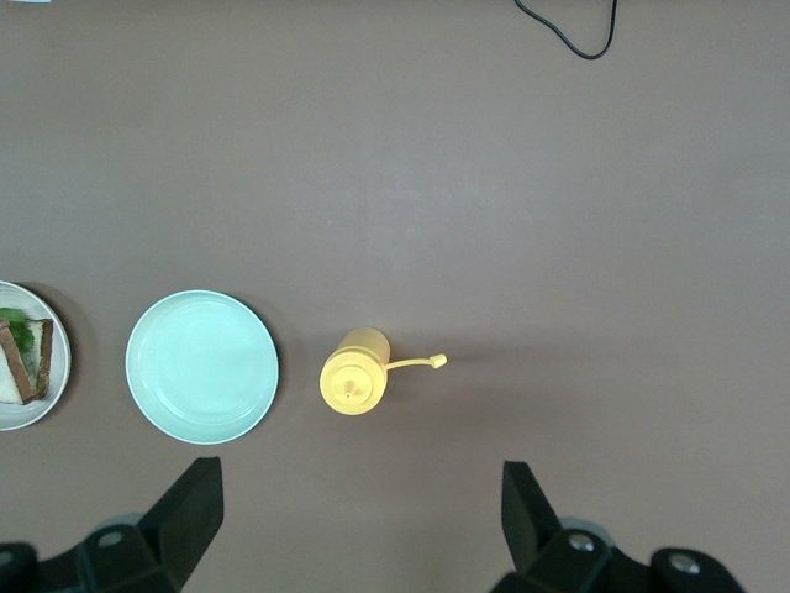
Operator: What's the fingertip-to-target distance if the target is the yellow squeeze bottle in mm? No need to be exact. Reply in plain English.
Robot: Approximately 277 mm.
